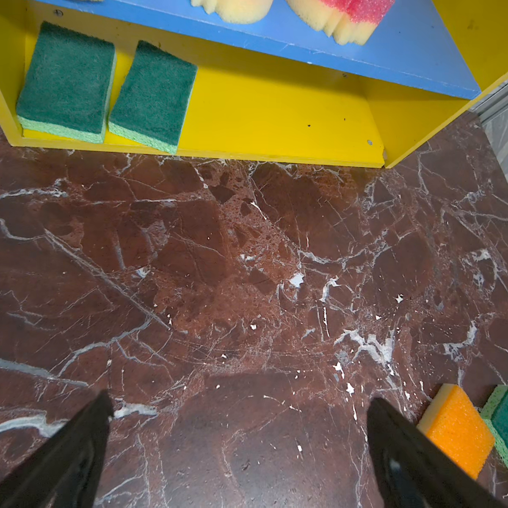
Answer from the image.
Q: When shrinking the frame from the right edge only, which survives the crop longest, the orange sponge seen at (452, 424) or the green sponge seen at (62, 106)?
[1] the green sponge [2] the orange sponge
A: [1]
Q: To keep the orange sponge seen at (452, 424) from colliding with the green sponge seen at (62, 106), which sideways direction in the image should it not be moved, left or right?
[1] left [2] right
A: [1]
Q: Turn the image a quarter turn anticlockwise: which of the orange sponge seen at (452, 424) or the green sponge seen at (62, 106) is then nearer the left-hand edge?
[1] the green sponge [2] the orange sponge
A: [1]
